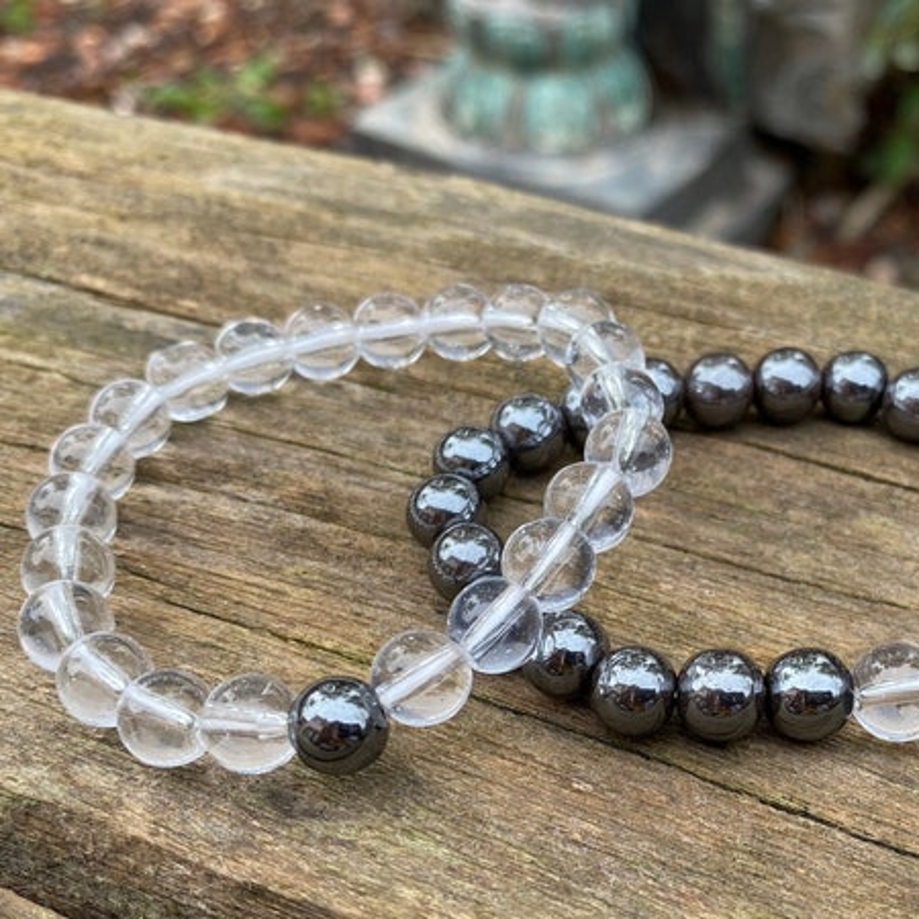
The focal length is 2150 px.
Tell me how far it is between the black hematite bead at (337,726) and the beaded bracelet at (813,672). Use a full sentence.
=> The black hematite bead at (337,726) and the beaded bracelet at (813,672) sit about 4 centimeters from each other.
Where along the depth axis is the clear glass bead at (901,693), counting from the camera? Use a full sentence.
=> The camera sees the clear glass bead at (901,693) at a depth of 18 centimeters.
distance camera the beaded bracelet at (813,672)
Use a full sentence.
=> Seen from the camera, the beaded bracelet at (813,672) lies at a depth of 18 centimeters.
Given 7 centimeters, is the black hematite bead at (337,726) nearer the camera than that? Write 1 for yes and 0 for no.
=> 0
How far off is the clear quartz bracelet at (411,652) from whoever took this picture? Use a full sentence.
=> From the viewpoint of this photo, the clear quartz bracelet at (411,652) is 18 centimeters away.
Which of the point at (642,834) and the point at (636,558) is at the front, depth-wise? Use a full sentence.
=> Of the point at (642,834) and the point at (636,558), the one in front from the camera's view is the point at (642,834).
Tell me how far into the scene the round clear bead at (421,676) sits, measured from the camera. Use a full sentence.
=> The range from the camera to the round clear bead at (421,676) is 18 centimeters.
